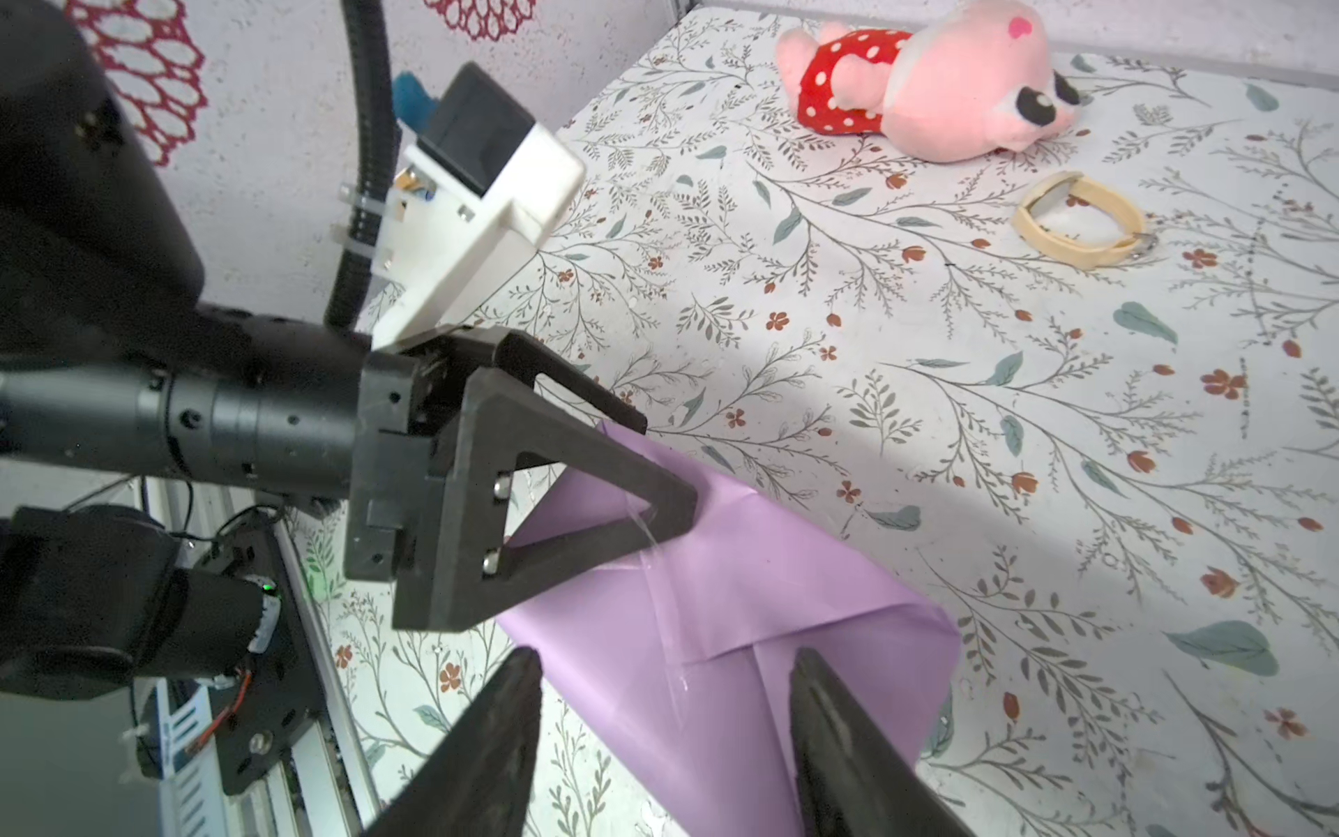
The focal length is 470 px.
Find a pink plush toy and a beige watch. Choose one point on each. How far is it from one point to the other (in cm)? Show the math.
Pink plush toy: at (959, 88), depth ≈ 30.3 cm
Beige watch: at (1090, 257), depth ≈ 28.3 cm
Offset across the image ≈ 12.7 cm
Depth offset = 30.3 − 28.3 = 2.0 cm
Distance = √(offset across the image² + depth offset²) = √(12.7² + 2.0²) = 12.9 cm
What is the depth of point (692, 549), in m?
0.148
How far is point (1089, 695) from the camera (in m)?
0.204
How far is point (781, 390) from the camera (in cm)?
31.8
